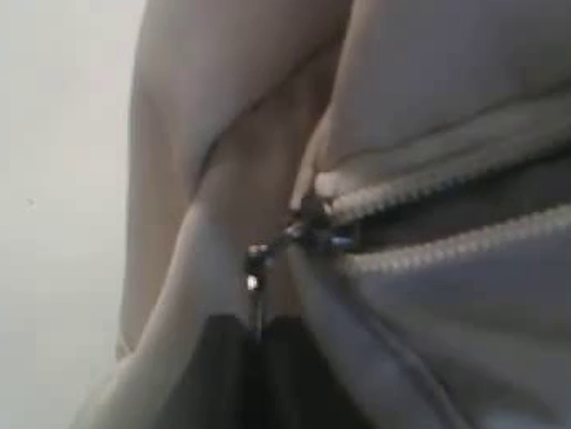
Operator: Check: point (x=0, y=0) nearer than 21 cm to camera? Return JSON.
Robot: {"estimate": false}
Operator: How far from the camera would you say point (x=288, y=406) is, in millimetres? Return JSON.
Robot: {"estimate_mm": 91}
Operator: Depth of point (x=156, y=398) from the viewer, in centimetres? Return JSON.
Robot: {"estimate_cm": 13.8}
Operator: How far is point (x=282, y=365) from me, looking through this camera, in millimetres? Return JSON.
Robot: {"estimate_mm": 100}
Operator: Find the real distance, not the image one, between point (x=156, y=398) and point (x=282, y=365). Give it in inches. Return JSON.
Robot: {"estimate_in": 1.8}
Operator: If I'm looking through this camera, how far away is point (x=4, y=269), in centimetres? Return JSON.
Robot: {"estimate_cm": 25.2}
